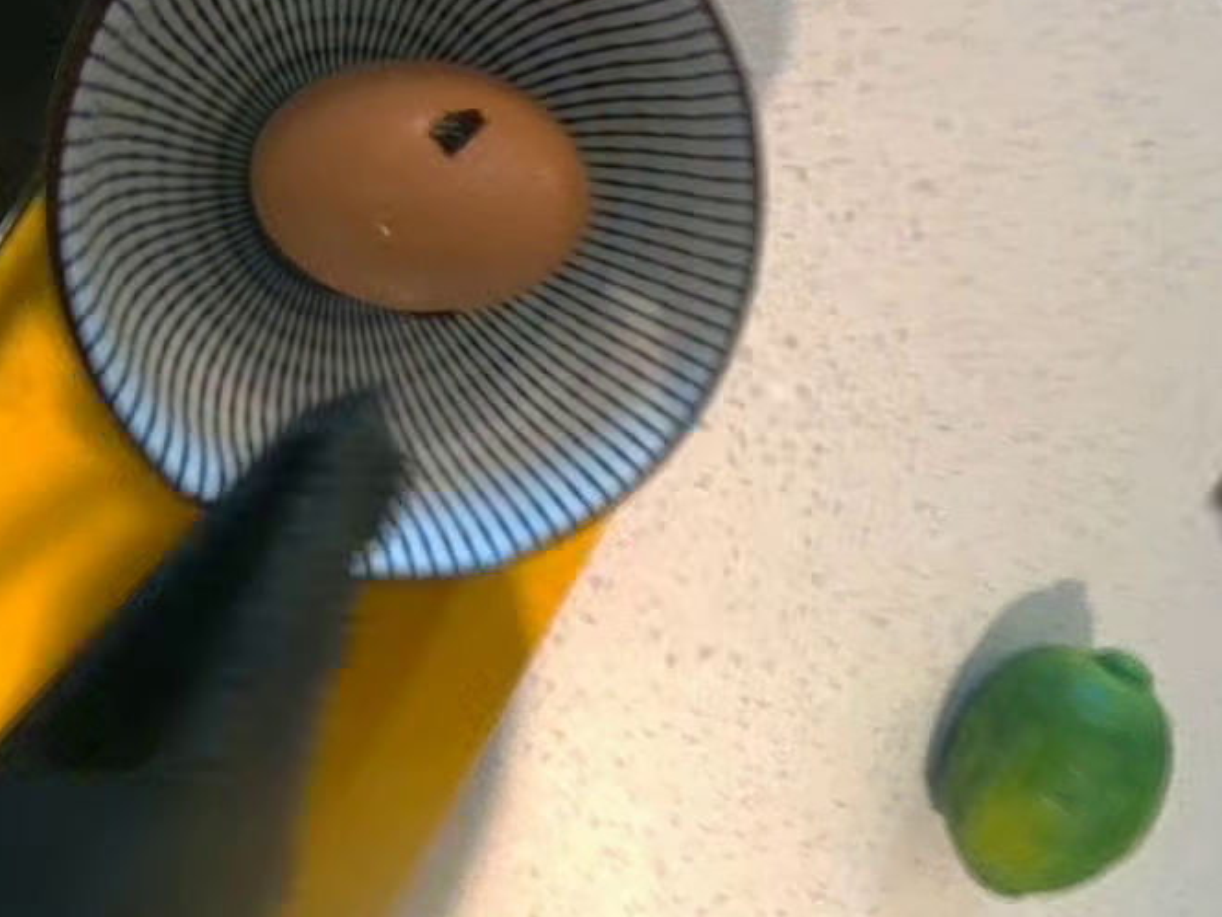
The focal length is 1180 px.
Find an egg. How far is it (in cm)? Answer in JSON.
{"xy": [420, 172], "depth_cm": 19.3}
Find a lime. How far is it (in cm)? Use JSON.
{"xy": [1049, 779], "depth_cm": 34.7}
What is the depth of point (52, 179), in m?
0.154
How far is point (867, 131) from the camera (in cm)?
29.2
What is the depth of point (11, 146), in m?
0.181
